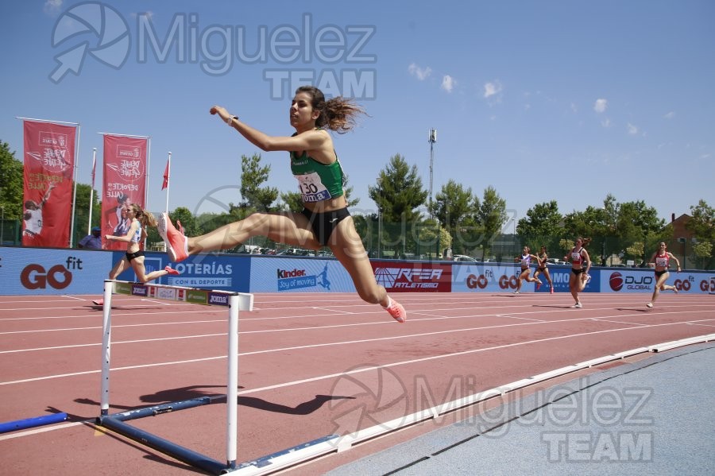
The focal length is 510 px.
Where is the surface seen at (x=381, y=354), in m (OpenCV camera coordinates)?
(0.35, 1.69, 7.33)

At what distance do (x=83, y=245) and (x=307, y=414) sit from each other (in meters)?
13.9

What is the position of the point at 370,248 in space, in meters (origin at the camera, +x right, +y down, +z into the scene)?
(0.60, 0.48, 23.31)

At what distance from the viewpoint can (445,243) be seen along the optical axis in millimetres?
38562

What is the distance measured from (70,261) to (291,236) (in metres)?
12.8

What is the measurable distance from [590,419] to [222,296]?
3.26m

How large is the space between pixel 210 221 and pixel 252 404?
18.0m

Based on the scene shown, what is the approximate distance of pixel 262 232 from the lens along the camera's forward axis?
13.1 ft

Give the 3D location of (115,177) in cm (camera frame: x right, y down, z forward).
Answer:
(-809, -202, 1695)

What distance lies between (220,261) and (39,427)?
42.8 feet

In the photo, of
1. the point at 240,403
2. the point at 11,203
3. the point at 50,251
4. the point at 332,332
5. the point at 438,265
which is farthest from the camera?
the point at 11,203

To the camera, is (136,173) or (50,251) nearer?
(50,251)

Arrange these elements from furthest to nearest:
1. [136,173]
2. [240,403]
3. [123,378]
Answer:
[136,173] → [123,378] → [240,403]

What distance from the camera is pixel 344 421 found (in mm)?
4328

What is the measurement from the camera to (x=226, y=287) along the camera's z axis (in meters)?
16.9

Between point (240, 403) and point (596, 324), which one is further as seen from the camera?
point (596, 324)

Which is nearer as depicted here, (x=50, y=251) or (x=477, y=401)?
(x=477, y=401)

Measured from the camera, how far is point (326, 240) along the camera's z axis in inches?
172

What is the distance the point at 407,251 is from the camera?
2453cm

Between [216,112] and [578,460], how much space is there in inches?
133

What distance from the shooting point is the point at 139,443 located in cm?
367

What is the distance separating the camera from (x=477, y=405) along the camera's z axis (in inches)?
189

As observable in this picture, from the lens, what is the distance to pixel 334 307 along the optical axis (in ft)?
45.4
